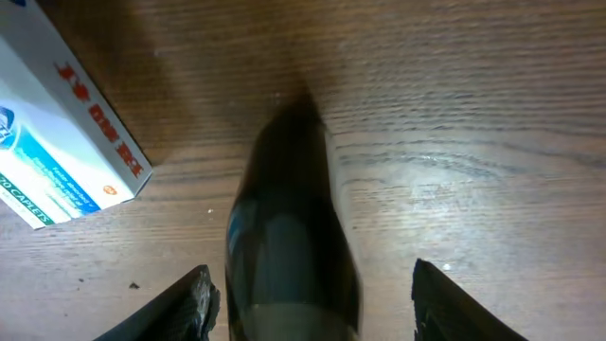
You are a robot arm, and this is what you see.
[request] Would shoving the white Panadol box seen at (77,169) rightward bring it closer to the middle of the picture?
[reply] yes
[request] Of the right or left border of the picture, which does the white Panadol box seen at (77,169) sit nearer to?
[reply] left
